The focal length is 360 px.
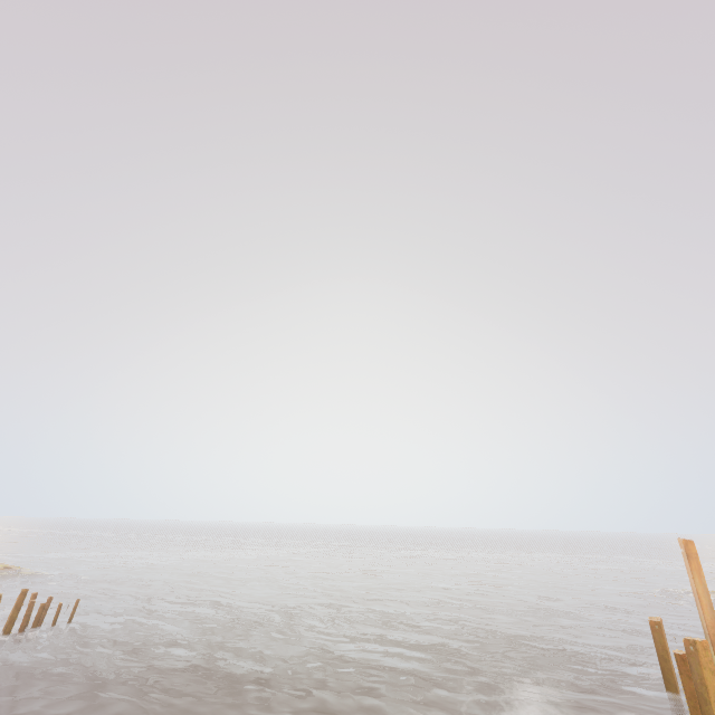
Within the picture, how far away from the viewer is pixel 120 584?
119ft

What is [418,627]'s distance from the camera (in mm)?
24031

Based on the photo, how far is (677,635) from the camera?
23766 mm

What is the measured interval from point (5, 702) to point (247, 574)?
35.4m

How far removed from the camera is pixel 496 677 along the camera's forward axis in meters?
16.3

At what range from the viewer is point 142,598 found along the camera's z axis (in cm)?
3059

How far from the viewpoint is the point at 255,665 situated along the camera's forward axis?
55.9ft

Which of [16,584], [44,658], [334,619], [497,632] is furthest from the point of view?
[16,584]

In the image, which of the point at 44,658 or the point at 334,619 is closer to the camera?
the point at 44,658

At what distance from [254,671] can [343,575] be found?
109ft

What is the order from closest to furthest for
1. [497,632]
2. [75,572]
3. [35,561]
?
1. [497,632]
2. [75,572]
3. [35,561]

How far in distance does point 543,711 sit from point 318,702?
8.49m

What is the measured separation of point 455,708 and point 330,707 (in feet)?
15.4

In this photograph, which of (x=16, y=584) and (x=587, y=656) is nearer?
(x=587, y=656)

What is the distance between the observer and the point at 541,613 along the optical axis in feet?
94.0

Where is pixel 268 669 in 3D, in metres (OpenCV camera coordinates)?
(-4.11, 14.47, 16.56)

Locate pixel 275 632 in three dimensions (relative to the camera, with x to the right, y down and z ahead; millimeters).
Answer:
(-5064, 16983, 22047)

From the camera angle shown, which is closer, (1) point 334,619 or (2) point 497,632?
(2) point 497,632

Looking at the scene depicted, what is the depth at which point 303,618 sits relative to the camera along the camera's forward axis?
83.8ft

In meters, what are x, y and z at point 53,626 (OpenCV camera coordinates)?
(-16.01, 14.13, 18.80)

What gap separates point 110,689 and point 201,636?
297 inches

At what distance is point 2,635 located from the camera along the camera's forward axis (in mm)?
17000

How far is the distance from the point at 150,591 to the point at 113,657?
62.1ft
